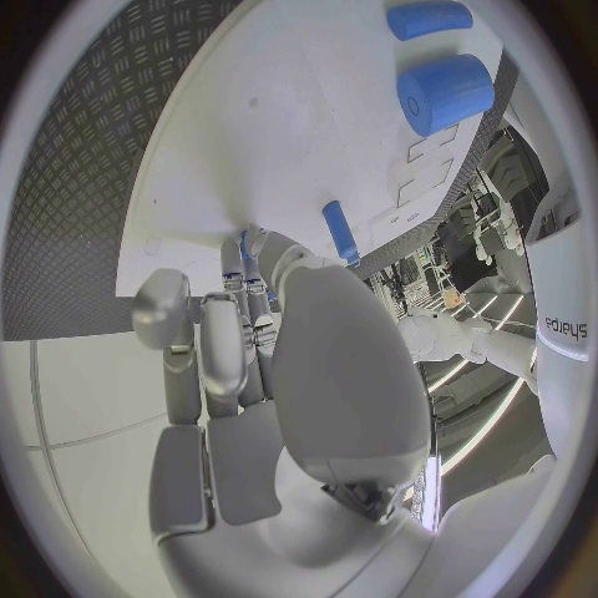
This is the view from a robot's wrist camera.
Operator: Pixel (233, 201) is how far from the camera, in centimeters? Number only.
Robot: 10.1
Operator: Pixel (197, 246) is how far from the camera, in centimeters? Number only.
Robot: 12.7
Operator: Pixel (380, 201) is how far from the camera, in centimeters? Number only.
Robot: 16.2
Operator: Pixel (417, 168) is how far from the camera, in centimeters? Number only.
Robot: 10.9
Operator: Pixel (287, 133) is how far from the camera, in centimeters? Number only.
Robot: 7.3
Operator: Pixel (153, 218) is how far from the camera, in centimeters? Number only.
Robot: 8.4
